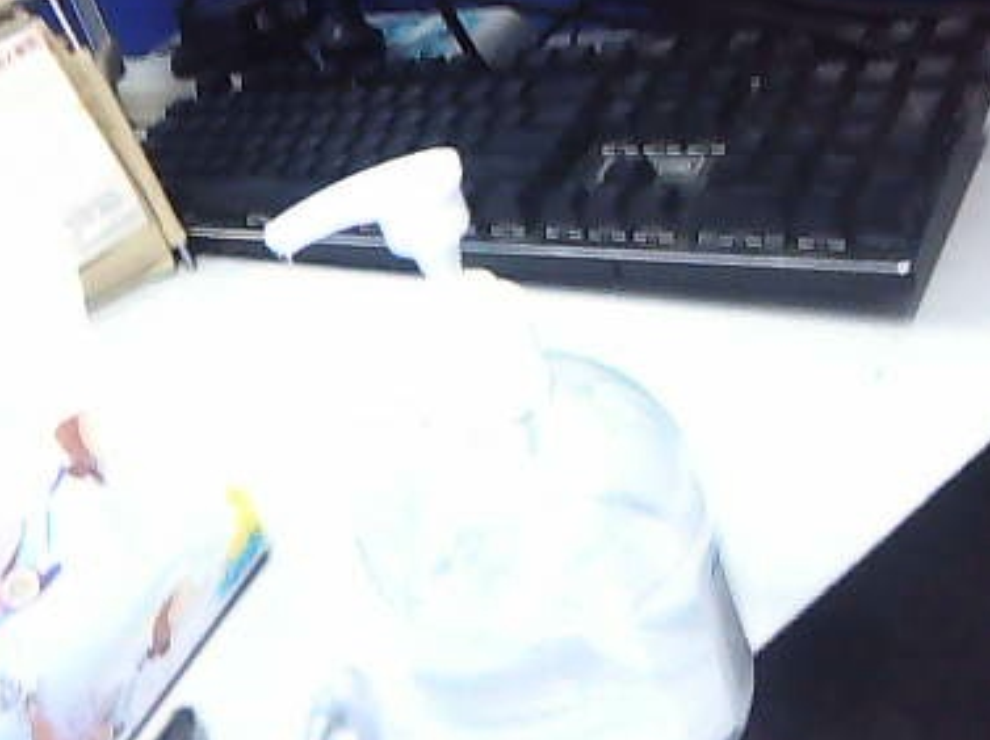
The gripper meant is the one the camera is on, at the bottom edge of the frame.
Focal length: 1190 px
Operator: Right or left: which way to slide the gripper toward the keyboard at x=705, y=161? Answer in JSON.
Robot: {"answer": "right"}
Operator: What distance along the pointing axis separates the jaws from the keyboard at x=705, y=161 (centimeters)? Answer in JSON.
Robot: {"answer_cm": 35.5}
